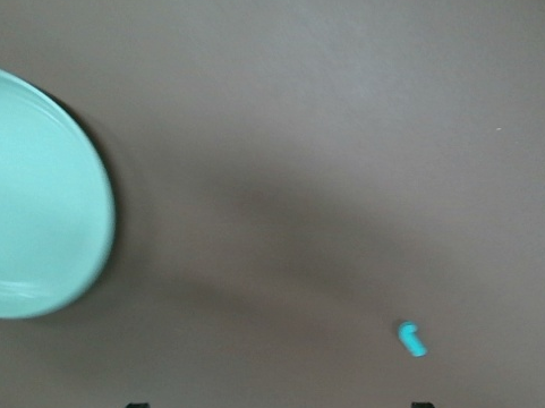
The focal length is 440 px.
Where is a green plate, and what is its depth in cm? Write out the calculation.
Location: (27, 190)
Edge pixels: (28, 84), (28, 316)
Apparent size = 316 - 84 = 232 px
Actual size ~ 18.9 cm
Depth = focal length * actual size / apparent size = 440 * 18.9 / 232 = 35.8 cm
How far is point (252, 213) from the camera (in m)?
0.368
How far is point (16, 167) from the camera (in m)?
0.353
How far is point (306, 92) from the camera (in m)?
0.339
